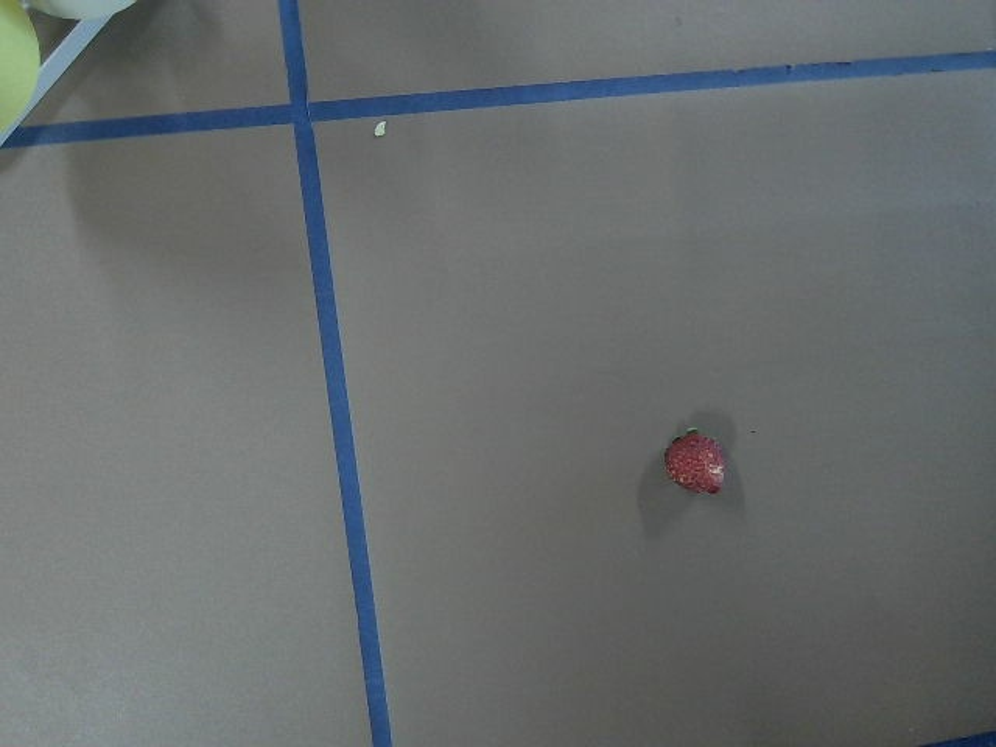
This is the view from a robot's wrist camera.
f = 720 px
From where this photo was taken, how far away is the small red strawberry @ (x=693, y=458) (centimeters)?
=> The camera sees the small red strawberry @ (x=693, y=458) at a depth of 37.2 centimeters.
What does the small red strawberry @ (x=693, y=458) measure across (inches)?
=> The span of the small red strawberry @ (x=693, y=458) from edge to edge is 1.2 inches.
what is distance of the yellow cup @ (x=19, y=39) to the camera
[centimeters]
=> The camera sees the yellow cup @ (x=19, y=39) at a depth of 27.4 centimeters.
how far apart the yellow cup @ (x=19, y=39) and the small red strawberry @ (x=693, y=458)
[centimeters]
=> The 3D distance between the yellow cup @ (x=19, y=39) and the small red strawberry @ (x=693, y=458) comes to 34.4 centimeters.
